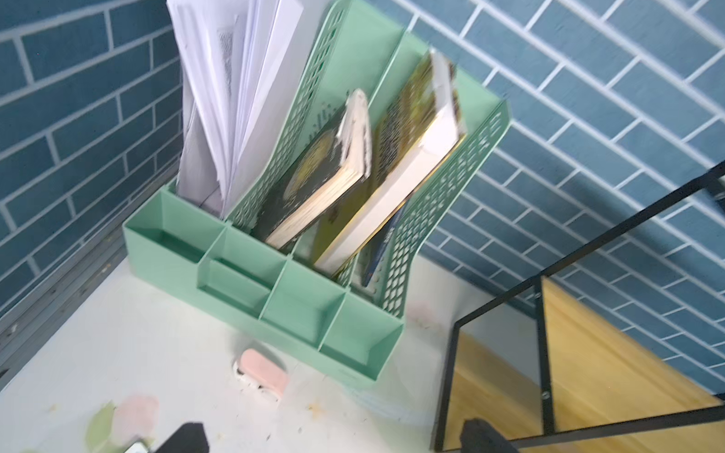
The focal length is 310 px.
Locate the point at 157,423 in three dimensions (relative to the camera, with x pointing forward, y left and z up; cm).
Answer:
(27.6, 20.5, -18.5)

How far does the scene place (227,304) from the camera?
33.9 cm

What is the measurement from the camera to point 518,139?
0.481 metres

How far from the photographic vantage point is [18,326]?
0.298m

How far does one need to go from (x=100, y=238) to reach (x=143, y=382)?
22.7cm

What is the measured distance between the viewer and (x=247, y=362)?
31.5 centimetres

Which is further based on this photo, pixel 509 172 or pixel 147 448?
pixel 509 172

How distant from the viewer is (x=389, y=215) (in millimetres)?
372

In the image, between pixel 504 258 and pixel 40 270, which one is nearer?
pixel 40 270

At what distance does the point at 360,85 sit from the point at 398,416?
0.443 meters

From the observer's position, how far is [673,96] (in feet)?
1.373

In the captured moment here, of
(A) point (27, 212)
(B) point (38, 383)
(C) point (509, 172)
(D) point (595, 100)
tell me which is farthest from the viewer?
(C) point (509, 172)

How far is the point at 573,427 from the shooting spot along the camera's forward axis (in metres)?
0.289

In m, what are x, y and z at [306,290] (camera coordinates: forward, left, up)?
(0.382, 0.073, -0.077)

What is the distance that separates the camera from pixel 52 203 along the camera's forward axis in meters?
0.313

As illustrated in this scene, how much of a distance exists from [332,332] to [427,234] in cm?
18.7

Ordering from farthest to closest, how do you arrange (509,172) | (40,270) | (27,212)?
(509,172), (40,270), (27,212)

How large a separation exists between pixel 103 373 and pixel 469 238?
582mm

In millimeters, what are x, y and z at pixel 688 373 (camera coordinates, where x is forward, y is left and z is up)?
(713, -693, -297)

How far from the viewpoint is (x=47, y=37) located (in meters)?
0.243

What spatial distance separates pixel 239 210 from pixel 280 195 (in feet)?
0.208

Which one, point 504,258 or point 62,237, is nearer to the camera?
point 62,237

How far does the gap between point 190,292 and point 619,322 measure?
79.6 cm
